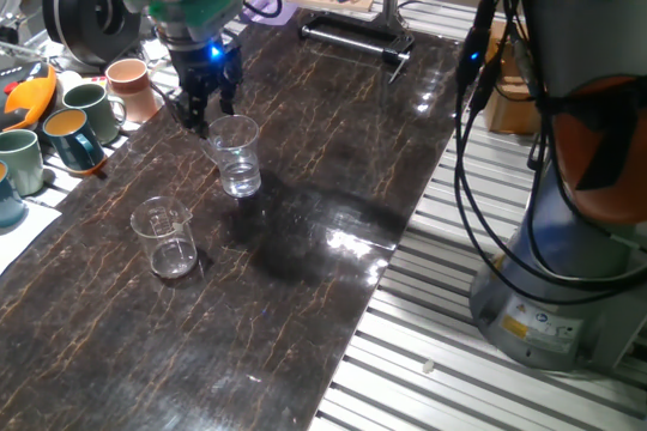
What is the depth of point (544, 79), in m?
0.51
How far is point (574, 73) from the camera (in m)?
0.47
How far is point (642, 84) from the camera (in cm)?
45.0
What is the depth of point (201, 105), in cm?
79.8
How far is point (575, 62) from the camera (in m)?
0.47
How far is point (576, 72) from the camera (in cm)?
47.2
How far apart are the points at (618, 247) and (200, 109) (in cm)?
55.9
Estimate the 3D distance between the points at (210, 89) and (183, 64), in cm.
7.5
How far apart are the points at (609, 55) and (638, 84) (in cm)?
3.3
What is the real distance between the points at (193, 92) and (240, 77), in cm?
9.6
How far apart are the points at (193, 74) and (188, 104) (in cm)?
7.1
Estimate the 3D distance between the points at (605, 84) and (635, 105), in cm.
3.0
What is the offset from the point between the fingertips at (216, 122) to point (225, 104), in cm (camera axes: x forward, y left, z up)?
0.3, -1.5, 2.9
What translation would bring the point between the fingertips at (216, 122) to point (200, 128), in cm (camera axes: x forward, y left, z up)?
-3.6, 1.8, -1.5
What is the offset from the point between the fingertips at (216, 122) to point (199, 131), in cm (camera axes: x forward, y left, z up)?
-3.6, 2.0, -1.9
